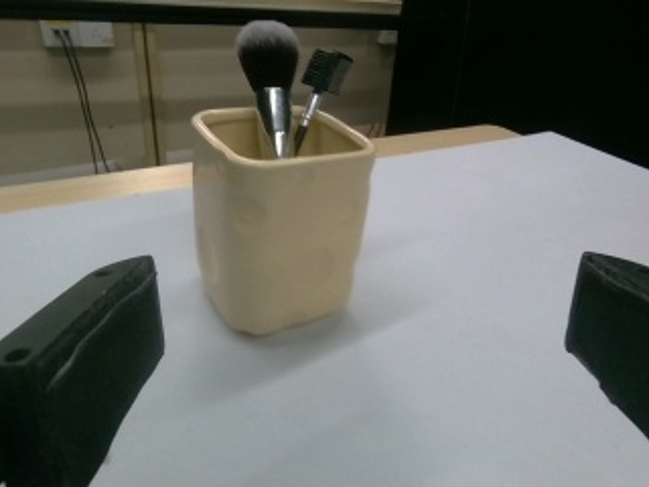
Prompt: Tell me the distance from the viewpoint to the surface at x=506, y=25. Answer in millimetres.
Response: Approx. 1286 mm.

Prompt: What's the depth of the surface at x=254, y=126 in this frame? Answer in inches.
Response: Approx. 10.3 in.

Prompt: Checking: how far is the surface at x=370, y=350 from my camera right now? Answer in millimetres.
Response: Approx. 256 mm.

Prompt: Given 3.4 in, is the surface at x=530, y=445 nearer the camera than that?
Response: Nope.

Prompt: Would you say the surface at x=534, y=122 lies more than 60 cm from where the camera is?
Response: Yep.

